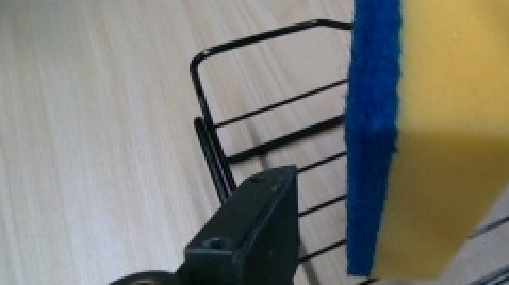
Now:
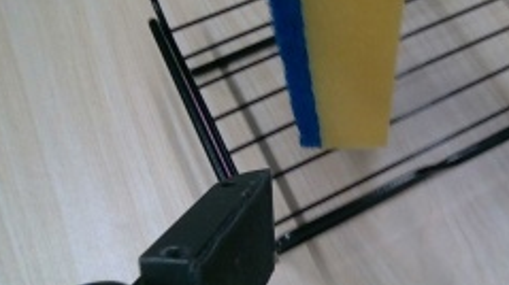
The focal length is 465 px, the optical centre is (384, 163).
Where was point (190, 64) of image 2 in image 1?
[232, 158]
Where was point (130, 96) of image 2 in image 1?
[166, 190]
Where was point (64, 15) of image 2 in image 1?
[103, 90]
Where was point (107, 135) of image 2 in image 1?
[138, 233]
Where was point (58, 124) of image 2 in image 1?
[86, 215]
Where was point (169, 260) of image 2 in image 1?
on the gripper
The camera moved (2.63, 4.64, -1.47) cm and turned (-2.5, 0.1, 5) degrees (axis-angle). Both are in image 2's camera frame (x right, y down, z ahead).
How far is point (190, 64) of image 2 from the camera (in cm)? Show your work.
Same point in image 1: (232, 158)
Lens distortion: small
With the camera's turn undone = (232, 158) rotated by (2.5, -0.1, -5) degrees = (230, 151)
Parallax in y = 151 - 64 = 87 px
Pixels from centre = 151 - 163 = -12 px
Depth = (focal length * move down - pixels from centre * move ahead) / parallax = (465 * 4.64 - (-12) * (-1.47)) / 87 = (2157.6 - 17.64) / 87 = 2139.96 / 87 = 24.6 cm
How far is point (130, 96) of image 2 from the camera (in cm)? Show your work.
Same point in image 1: (166, 190)
Lens distortion: small
With the camera's turn undone = (166, 190) rotated by (2.5, -0.1, -5) degrees = (168, 189)
Parallax in y = 189 - 96 = 93 px
Pixels from centre = 189 - 163 = 26 px
Depth = (focal length * move down - pixels from centre * move ahead) / parallax = (465 * 4.64 - 26 * (-1.47)) / 93 = (2157.6 - (-38.22)) / 93 = 2195.82 / 93 = 23.6 cm
